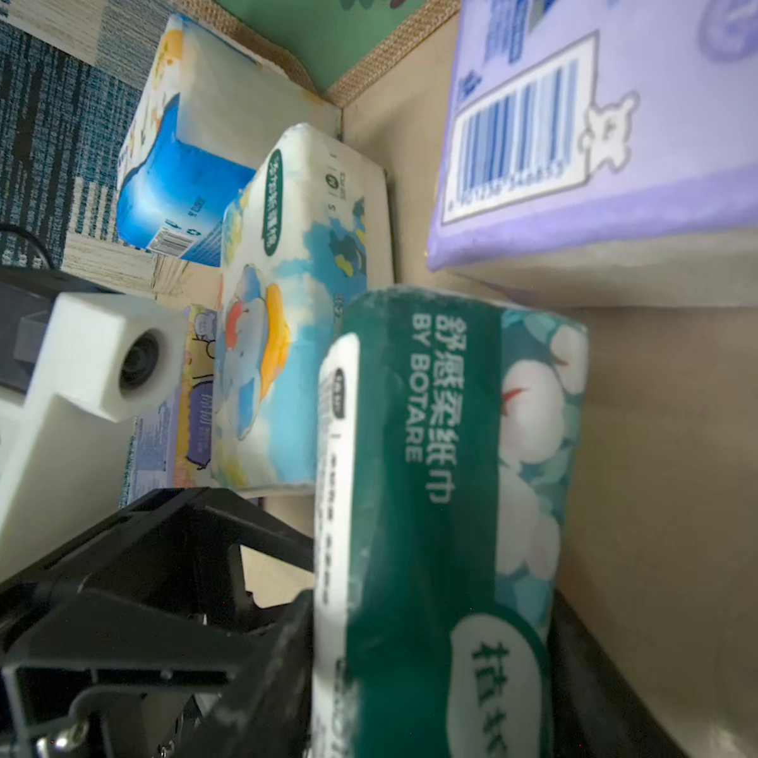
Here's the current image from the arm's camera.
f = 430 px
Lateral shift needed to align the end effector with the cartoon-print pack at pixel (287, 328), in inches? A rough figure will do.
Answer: Best guess: 2 in to the left.
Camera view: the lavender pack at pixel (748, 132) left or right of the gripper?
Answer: Pretty sure it's right.
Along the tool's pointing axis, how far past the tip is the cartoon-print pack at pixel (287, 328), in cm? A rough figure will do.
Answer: 9 cm forward.
